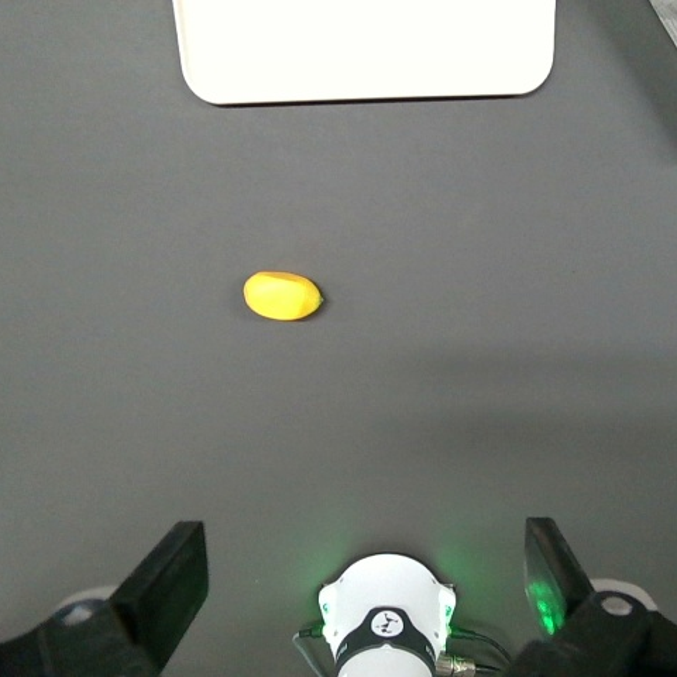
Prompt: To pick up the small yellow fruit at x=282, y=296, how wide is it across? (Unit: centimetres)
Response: 5.3 cm

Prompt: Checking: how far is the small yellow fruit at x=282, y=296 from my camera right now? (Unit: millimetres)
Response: 603 mm

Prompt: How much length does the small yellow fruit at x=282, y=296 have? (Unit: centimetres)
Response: 8.9 cm

